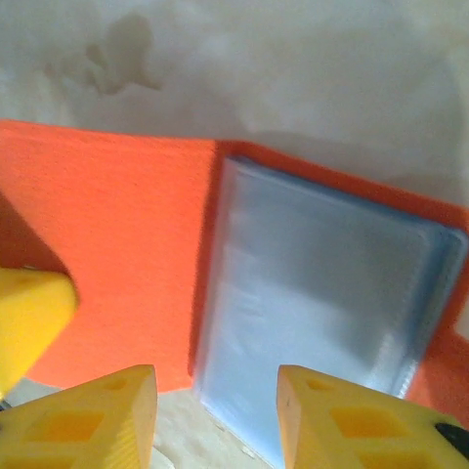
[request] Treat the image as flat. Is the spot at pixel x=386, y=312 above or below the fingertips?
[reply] Above
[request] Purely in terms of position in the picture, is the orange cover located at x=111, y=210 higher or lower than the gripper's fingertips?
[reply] Higher
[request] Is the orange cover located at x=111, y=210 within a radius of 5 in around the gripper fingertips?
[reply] Yes
